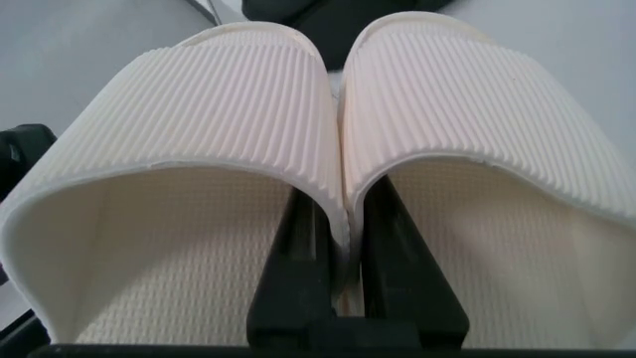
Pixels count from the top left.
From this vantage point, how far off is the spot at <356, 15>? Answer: The camera is 36.2 centimeters from the spot at <356, 15>.
